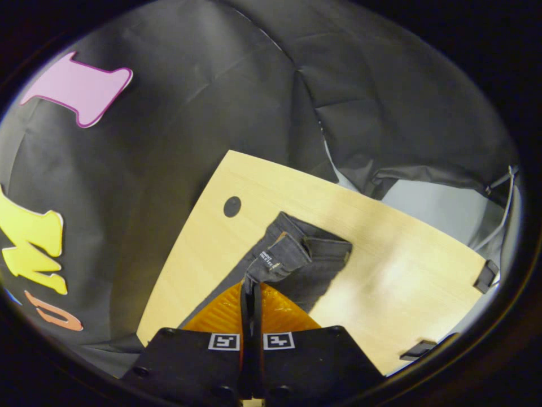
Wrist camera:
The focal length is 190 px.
| more remote of the spot at (238, 138) and the spot at (120, 118) | the spot at (238, 138) |
| direct distance the spot at (363, 294)–the spot at (120, 118) | 58 centimeters |
| the spot at (120, 115) depth | 23 centimeters |
